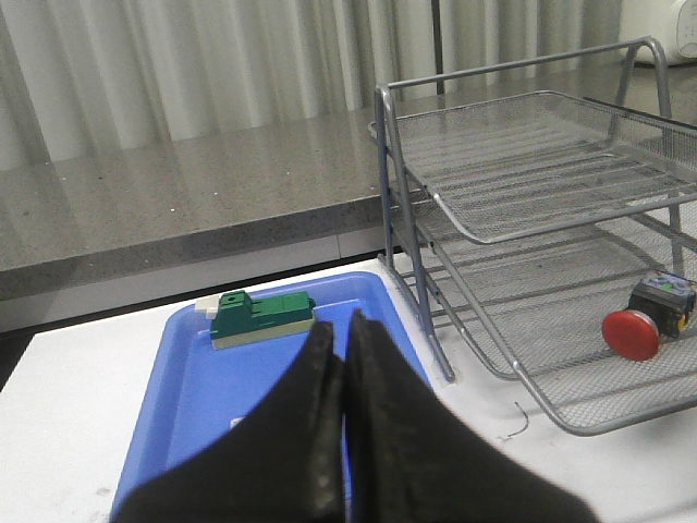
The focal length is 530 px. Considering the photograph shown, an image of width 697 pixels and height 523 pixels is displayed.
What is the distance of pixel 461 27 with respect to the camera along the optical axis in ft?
4.298

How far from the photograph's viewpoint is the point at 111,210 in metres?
0.830

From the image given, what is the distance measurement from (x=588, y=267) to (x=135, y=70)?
1025 millimetres

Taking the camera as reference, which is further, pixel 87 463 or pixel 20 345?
pixel 20 345

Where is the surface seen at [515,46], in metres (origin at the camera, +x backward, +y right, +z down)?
(-1.363, 0.422, -0.484)

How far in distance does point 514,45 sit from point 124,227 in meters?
1.064

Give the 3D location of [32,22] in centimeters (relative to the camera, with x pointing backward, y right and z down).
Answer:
(-109.9, -64.8, -43.9)

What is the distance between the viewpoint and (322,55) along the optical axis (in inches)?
50.12

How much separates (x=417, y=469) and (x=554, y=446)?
414 millimetres

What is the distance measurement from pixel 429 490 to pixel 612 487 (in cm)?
39.9

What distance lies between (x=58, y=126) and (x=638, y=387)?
1.206 metres

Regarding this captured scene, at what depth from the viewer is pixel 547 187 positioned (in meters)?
0.508

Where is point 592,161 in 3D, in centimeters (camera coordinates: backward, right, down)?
(-54.2, 24.6, -7.6)

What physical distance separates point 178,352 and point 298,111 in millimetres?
824

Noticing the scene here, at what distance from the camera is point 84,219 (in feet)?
2.652

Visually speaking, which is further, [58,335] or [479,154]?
[58,335]

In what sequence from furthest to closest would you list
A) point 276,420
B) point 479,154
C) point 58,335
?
point 58,335
point 479,154
point 276,420

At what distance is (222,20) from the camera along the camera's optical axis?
1.167 metres

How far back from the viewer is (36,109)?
3.801 ft

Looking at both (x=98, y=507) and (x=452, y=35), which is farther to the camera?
(x=452, y=35)

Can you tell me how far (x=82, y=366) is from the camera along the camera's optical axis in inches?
24.41

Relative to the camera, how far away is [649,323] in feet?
1.194

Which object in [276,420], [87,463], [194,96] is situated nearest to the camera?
[276,420]
